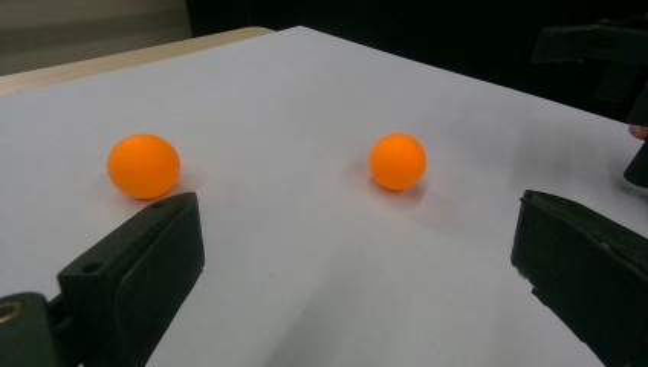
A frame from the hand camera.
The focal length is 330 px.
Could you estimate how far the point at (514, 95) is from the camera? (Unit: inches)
16.7 in
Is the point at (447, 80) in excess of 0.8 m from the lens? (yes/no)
No
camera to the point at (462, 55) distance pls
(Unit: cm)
74.3 cm
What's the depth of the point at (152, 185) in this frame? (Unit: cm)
19.6 cm
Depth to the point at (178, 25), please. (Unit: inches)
59.4 in
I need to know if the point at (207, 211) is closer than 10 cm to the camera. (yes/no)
No
